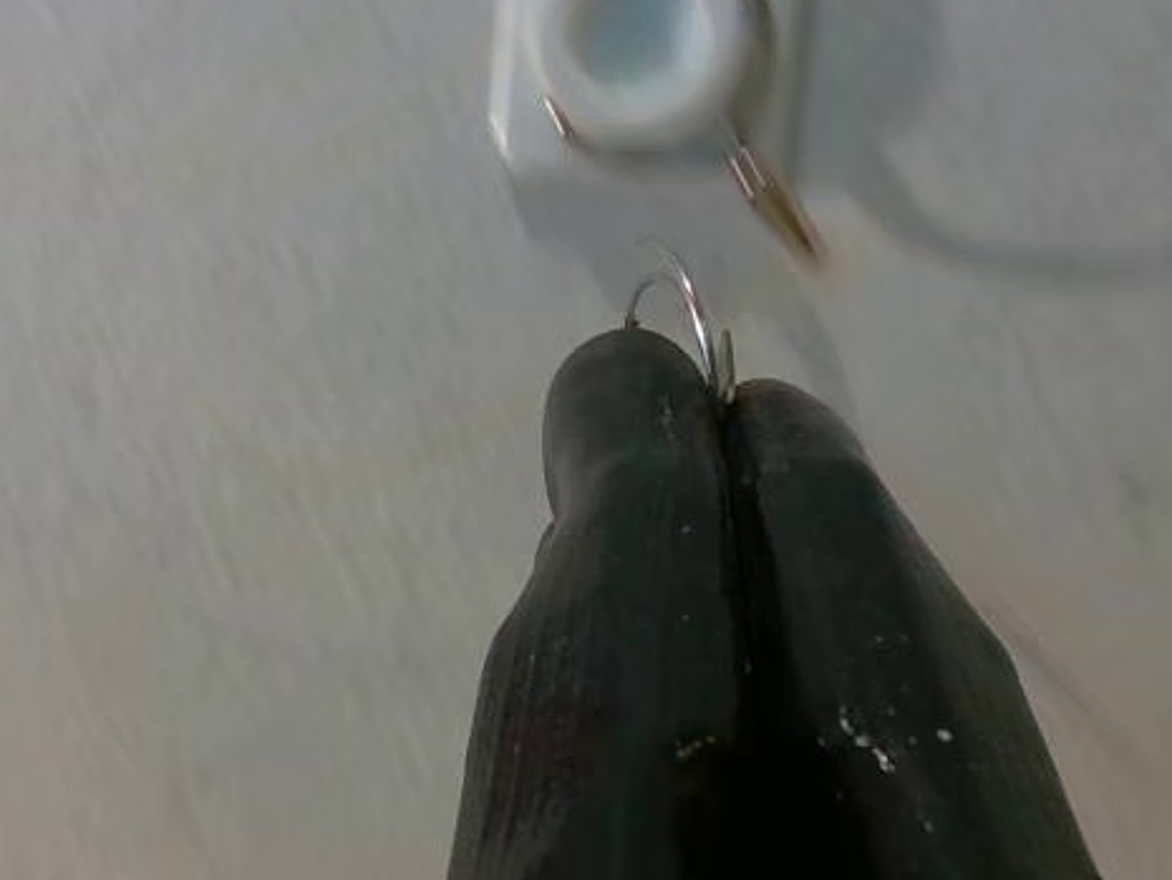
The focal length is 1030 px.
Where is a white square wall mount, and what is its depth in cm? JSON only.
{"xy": [643, 86], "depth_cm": 14.4}
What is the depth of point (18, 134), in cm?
17.6
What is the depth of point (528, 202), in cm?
15.8
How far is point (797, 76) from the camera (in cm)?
14.6
